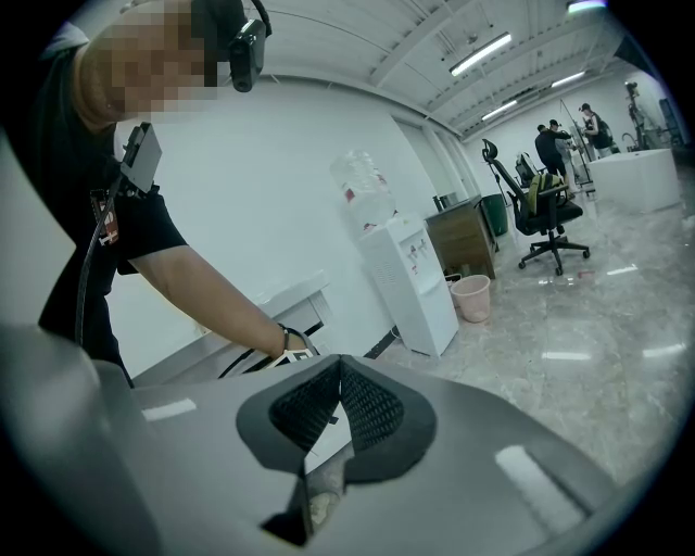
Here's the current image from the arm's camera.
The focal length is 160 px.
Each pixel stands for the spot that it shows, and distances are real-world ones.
Pixel <319, 154> and pixel <219, 290> sit about 1.36 m from each other.
Checking pixel <319, 154> against pixel <431, 155>, the farther from the camera turns out to be pixel <431, 155>.
In the real scene, pixel <431, 155> and pixel <436, 140> are separated by 0.62 m, point to point.
The Euclidean distance from pixel <368, 279> to pixel <390, 352> measures 0.59 m.
The distance between the lens and pixel <420, 136> is 2.67 m.
Between pixel <390, 352> and pixel <219, 290>, the more distant from the lens is pixel <390, 352>.
In this image, the depth of pixel <368, 279> is roughly 1.23 m.
